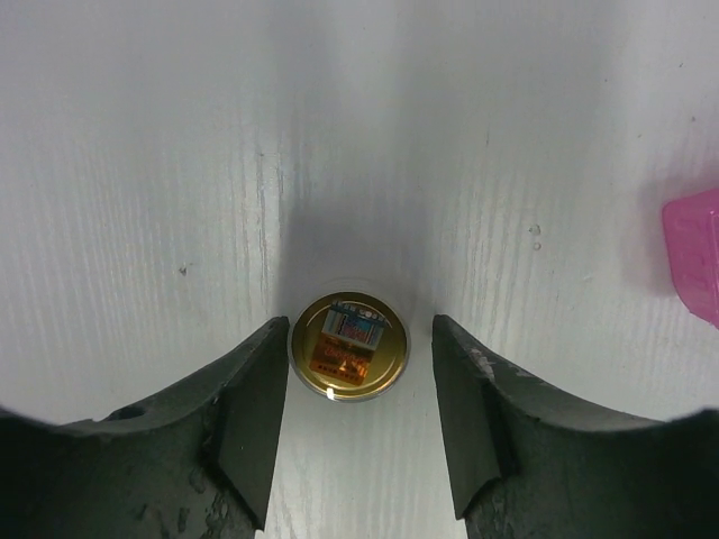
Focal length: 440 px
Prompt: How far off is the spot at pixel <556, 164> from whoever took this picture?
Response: Somewhere near 13.7 cm.

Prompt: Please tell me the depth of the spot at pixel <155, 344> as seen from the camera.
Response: Looks like 15.2 cm.

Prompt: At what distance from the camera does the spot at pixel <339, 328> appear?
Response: I'd estimate 13.4 cm.

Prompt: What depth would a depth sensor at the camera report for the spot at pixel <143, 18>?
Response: The spot at pixel <143, 18> sits about 12.9 cm away.

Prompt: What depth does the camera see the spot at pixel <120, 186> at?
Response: Somewhere near 14.0 cm.

